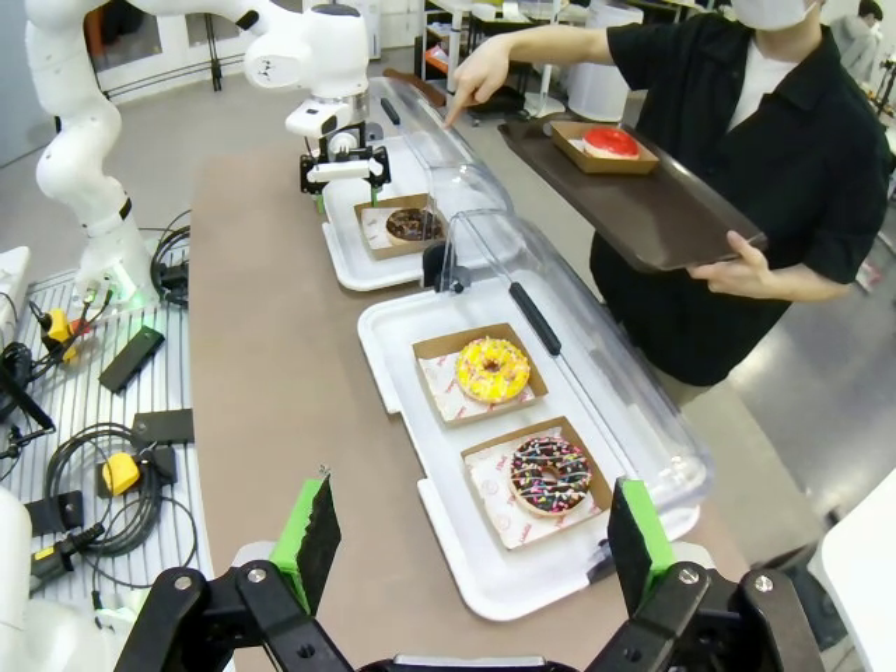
How about the chocolate donut at column 549, row 468, does it exceed 0.15m across? True or false?
false
Which has the lower depth value, the chocolate donut at column 549, row 468 or the cardboard tray at column 434, row 349?
the chocolate donut
